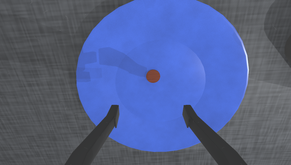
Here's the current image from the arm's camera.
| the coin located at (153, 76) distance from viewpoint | 23.8 cm |
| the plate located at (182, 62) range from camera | 23.1 cm |
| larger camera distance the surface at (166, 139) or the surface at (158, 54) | the surface at (166, 139) |
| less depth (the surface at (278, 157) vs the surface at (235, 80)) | the surface at (235, 80) |
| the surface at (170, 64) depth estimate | 23.2 cm |
